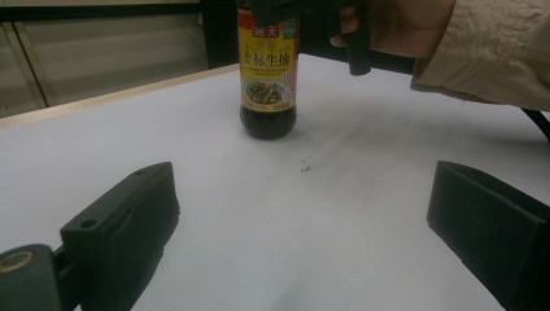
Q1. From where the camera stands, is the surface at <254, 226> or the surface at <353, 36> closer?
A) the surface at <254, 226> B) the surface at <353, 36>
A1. A)

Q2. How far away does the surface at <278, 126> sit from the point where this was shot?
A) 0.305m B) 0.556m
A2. A)

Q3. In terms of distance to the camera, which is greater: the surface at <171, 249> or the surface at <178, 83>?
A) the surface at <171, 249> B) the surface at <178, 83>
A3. B)

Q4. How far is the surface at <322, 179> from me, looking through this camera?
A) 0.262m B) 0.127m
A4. A)

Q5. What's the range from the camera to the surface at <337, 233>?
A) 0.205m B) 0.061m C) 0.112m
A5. A)

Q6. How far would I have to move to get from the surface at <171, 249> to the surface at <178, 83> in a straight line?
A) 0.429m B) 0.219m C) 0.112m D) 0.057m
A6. A)

